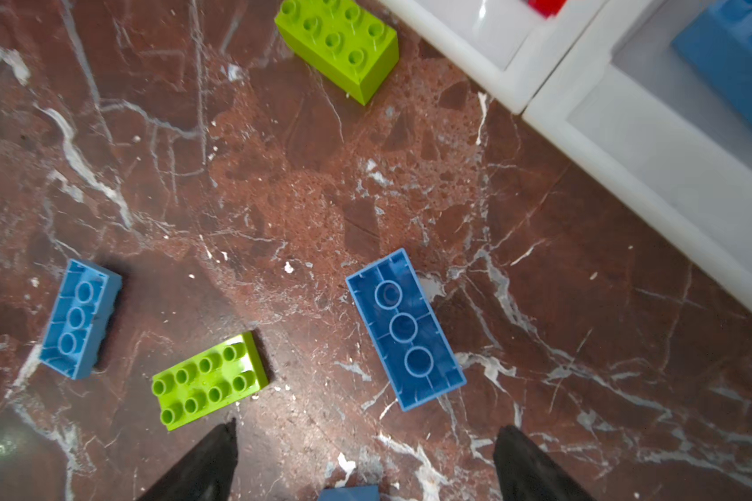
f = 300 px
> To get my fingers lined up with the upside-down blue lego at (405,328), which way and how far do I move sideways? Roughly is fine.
0.02 m to the right
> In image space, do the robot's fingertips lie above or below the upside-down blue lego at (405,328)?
below
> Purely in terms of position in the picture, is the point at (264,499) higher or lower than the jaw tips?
lower
